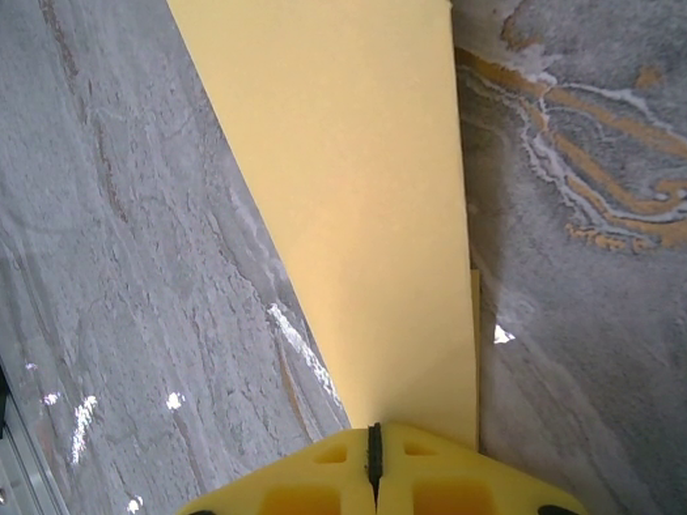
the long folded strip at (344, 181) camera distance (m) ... 0.087
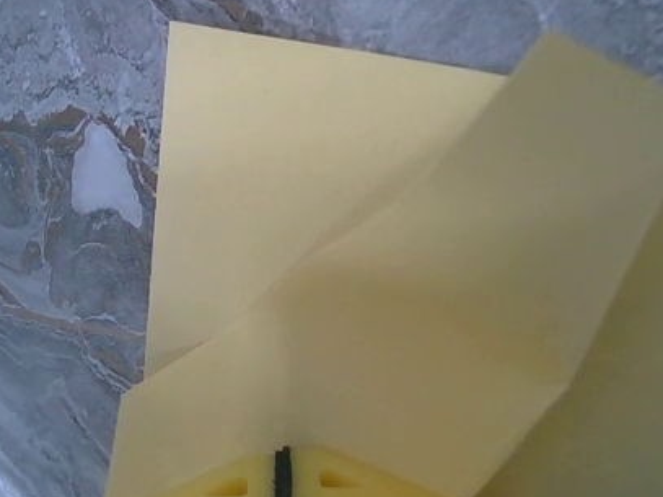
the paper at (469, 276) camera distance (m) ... 0.074
